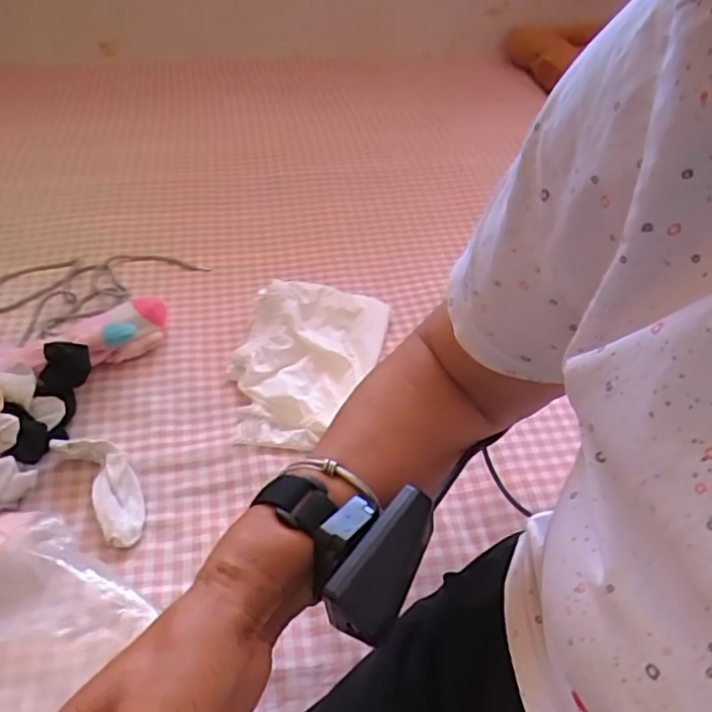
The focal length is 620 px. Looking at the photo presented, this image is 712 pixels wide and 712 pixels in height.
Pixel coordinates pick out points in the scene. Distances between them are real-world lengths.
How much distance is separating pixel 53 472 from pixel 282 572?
1.280 ft

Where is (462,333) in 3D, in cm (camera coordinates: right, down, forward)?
(5.4, -1.2, 31.6)

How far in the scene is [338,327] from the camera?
731 mm

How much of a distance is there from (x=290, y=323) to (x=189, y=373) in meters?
0.128

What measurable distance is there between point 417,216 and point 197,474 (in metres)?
0.632

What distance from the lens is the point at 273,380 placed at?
2.142ft

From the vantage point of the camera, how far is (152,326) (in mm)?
691

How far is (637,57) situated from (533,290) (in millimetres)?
94

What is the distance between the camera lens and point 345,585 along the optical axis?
10.83 inches

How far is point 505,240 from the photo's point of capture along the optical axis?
0.868 feet

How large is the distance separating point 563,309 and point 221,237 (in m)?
0.829

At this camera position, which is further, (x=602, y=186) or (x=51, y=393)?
(x=51, y=393)

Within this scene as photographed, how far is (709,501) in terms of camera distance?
0.569 ft

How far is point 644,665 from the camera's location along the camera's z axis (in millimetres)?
197

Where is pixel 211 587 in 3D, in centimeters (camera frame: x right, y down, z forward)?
(-6.4, 10.2, 27.2)

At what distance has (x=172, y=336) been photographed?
0.730 meters

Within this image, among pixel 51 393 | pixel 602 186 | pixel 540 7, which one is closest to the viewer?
pixel 602 186

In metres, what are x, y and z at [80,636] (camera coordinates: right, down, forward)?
(-0.217, 0.221, 0.484)

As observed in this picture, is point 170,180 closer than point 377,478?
No

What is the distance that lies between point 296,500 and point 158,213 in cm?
73.2

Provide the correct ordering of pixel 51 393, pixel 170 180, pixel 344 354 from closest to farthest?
pixel 51 393
pixel 344 354
pixel 170 180

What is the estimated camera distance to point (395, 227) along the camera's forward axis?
104.8cm

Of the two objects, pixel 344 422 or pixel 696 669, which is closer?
pixel 696 669
